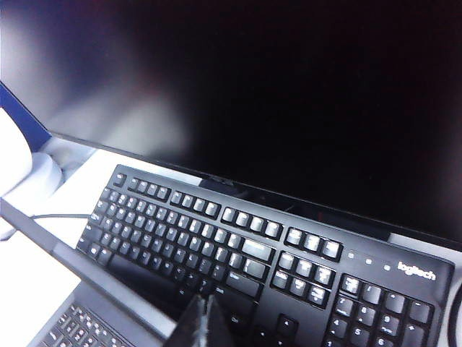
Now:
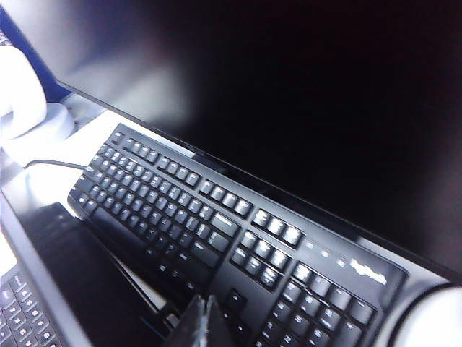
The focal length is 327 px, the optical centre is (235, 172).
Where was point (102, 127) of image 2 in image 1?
[94, 170]
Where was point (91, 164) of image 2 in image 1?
[95, 211]
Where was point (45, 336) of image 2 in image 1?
out of view
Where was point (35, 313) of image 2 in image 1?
out of view
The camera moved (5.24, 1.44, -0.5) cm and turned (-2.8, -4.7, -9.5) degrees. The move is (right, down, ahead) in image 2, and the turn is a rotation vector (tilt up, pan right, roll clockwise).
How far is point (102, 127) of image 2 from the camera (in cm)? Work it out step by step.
Match in image 1: (94, 170)
Lens distortion: small
Corrected for the turn = (94, 170) rotated by (2.8, 4.7, 9.5) degrees = (128, 134)
Parallax in x = 128 - 102 = 26 px
Pixels from centre = 128 - 235 = -107 px
Depth = (focal length · move right - pixels from centre · move ahead) / parallax = (327 · 5.24 - (-107) · (-0.5)) / 26 = (1713.48 - 53.5) / 26 = 1659.98 / 26 = 63.8 cm
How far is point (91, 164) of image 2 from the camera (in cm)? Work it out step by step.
Match in image 1: (95, 211)
Lens distortion: small
Corrected for the turn = (95, 211) rotated by (2.8, 4.7, 9.5) degrees = (123, 173)
Parallax in x = 123 - 91 = 32 px
Pixels from centre = 123 - 235 = -112 px
Depth = (focal length · move right - pixels from centre · move ahead) / parallax = (327 · 5.24 - (-112) · (-0.5)) / 32 = (1713.48 - 56) / 32 = 1657.48 / 32 = 51.8 cm
